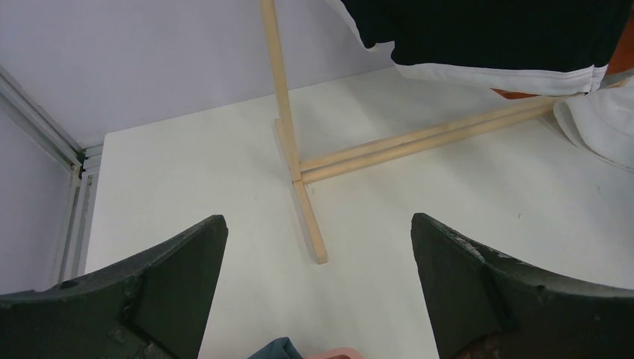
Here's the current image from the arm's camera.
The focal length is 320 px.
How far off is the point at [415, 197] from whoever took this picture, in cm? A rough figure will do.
48 centimetres
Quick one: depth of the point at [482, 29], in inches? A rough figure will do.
10 inches
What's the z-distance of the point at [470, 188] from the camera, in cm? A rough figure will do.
48 centimetres
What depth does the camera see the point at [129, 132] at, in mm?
593 millimetres
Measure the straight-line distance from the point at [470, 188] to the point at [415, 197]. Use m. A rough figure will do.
0.09 metres
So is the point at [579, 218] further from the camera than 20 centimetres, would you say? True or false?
true
